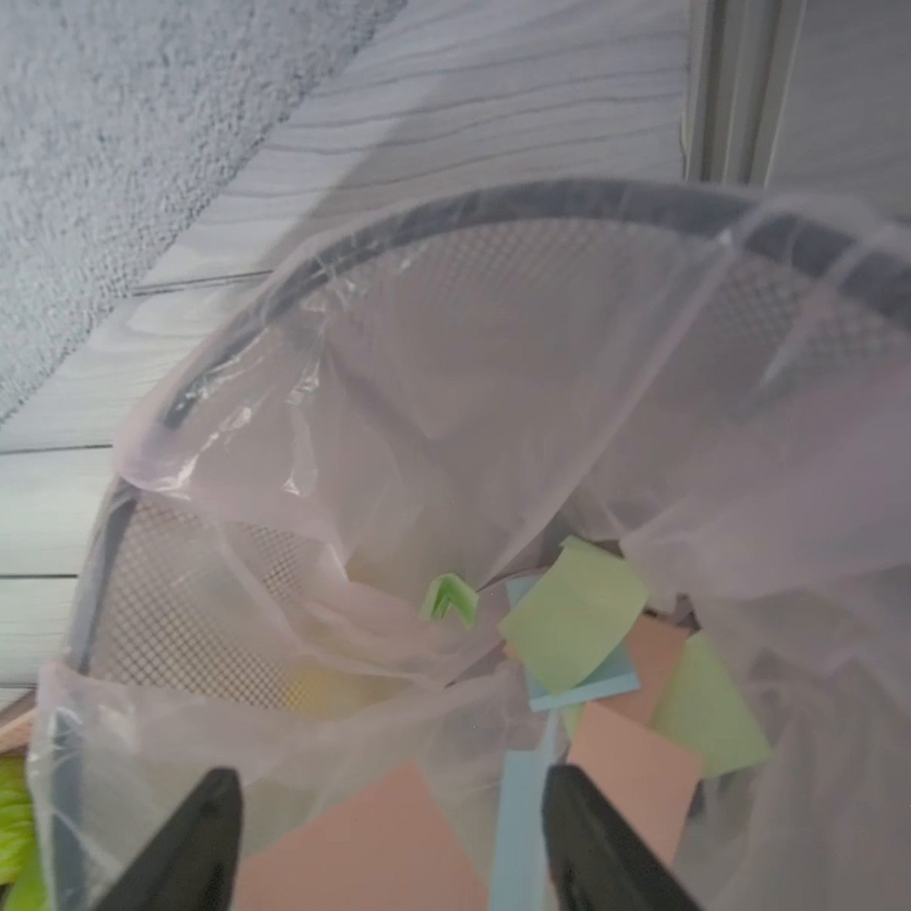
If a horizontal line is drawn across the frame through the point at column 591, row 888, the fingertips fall above it.
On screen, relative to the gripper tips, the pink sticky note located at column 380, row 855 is lower.
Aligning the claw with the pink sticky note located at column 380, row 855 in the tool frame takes 1 cm to the left and 11 cm down.
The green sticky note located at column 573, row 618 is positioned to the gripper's right.
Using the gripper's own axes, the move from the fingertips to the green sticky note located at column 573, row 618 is 9 cm to the right, 9 cm down and 14 cm forward.
